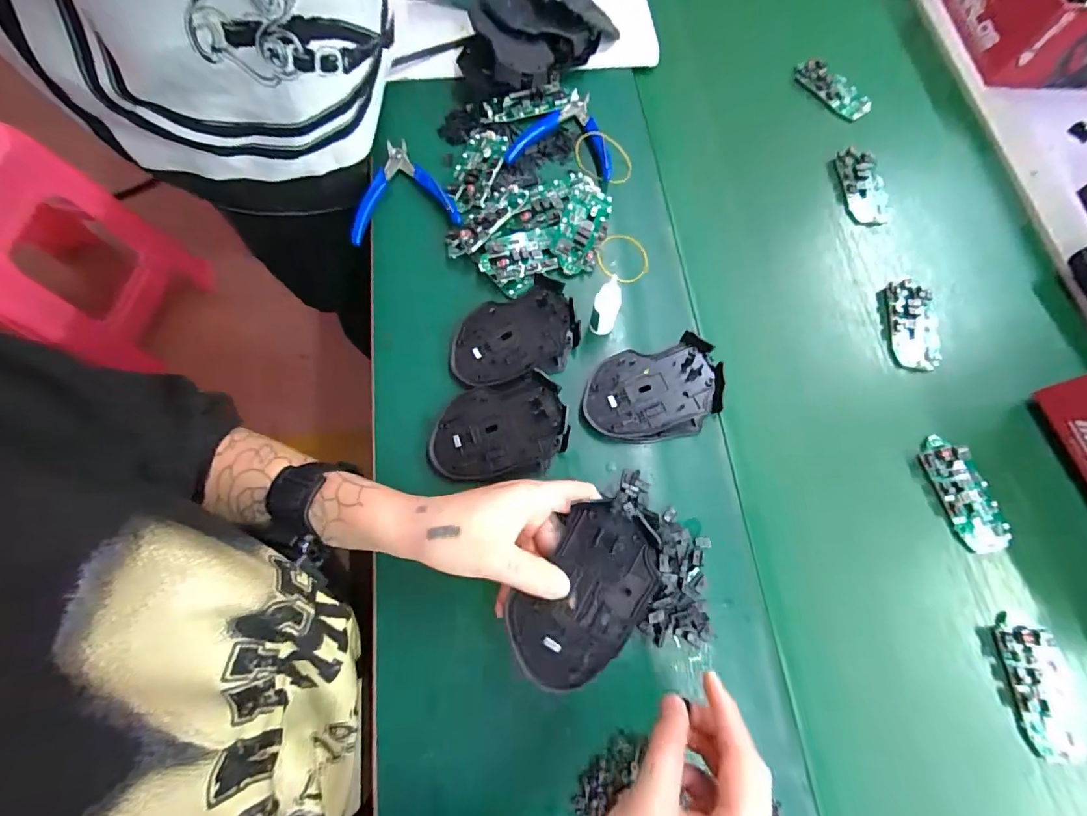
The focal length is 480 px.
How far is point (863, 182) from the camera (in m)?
0.514
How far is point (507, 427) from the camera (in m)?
0.378
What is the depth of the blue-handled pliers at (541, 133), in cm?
51.2
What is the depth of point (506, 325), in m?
0.407
